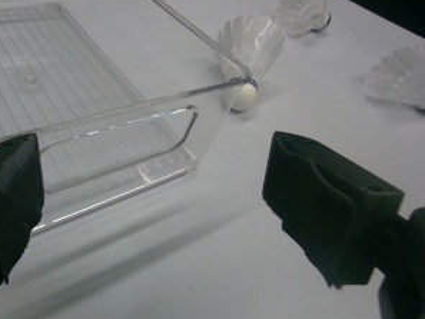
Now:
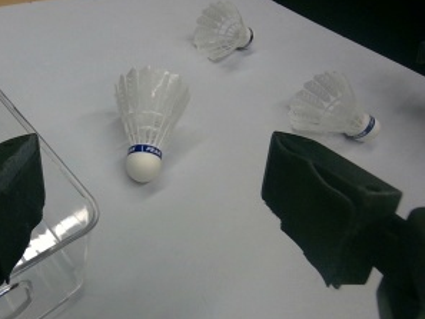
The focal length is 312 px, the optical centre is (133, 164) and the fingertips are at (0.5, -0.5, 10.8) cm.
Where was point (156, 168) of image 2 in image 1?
[253, 98]
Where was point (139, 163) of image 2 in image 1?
[240, 92]
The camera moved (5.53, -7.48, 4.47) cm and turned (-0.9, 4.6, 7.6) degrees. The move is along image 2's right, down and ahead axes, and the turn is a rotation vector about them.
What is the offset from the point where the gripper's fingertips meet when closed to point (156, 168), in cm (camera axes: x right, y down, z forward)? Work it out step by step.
Same point in image 1: (253, 98)
Lens distortion: small
Corrected for the turn = (253, 98) rotated by (0.9, -4.6, -7.6) degrees = (216, 81)
Shift in y = 81 - 168 = -87 px
Pixels from centre = 81 - 164 = -83 px
Depth = (focal length * move down - pixels from centre * move ahead) / shift = (312 * (-7.48) - (-83) * 4.47) / (-87) = (-2333.76 - (-371.01)) / (-87) = -1962.75 / (-87) = 22.6 cm
Right of the camera = (x - centre x) * depth / focal length = (156 - 133) * 22.6 / 312 = 1.7 cm
Down from the camera = (y - centre y) * depth / focal length = (168 - 164) * 22.6 / 312 = 0.3 cm
Offset = (right, down, depth) - fingertips = (1.7, 0.3, 22.6) - (0.5, -0.5, 10.8) = (1.2, 0.8, 11.8) cm
Between the fingers? no
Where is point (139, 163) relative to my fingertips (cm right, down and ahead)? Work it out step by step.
Same point in image 1: (240, 92)
Lens distortion: small
Corrected for the turn = (240, 92) rotated by (0.9, -4.6, -7.6) degrees = (203, 77)
Shift in y = 77 - 163 = -86 px
Pixels from centre = 77 - 164 = -87 px
Depth = (focal length * move down - pixels from centre * move ahead) / shift = (312 * (-7.48) - (-87) * 4.47) / (-86) = (-2333.76 - (-388.89)) / (-86) = -1944.87 / (-86) = 22.6 cm
Right of the camera = (x - centre x) * depth / focal length = (139 - 133) * 22.6 / 312 = 0.4 cm
Down from the camera = (y - centre y) * depth / focal length = (163 - 164) * 22.6 / 312 = -0.1 cm
Offset = (right, down, depth) - fingertips = (0.4, -0.1, 22.6) - (0.5, -0.5, 10.8) = (-0.1, 0.4, 11.8) cm
Between the fingers? no
